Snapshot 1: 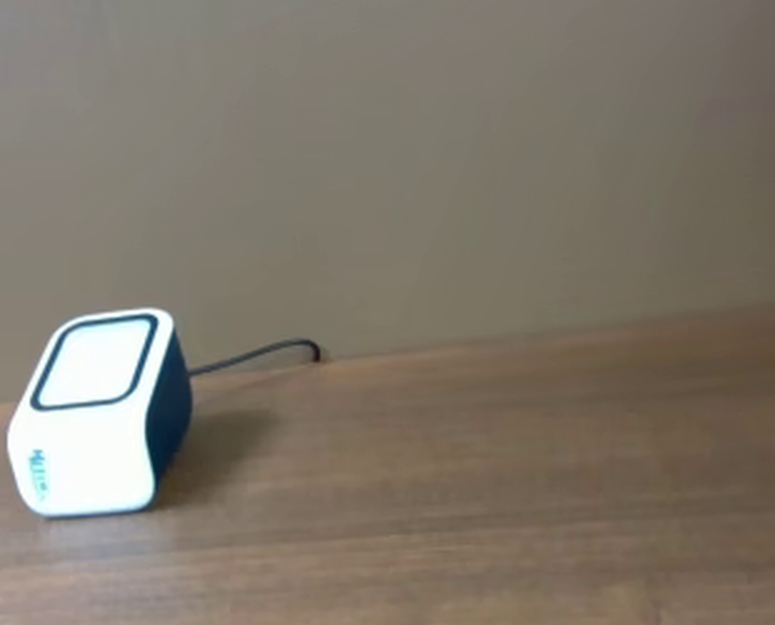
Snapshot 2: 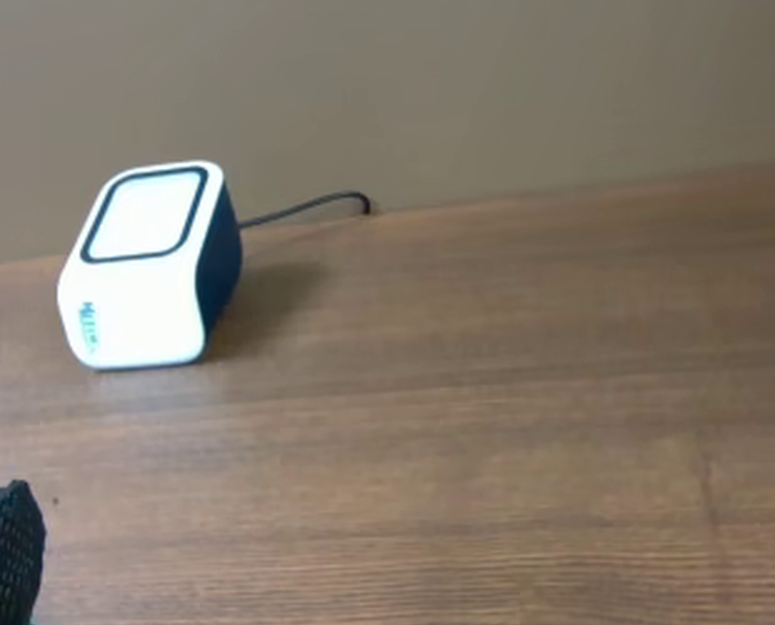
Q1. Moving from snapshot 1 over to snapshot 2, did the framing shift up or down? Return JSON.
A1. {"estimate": "down"}

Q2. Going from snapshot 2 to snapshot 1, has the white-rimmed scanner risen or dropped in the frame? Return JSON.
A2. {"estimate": "dropped"}

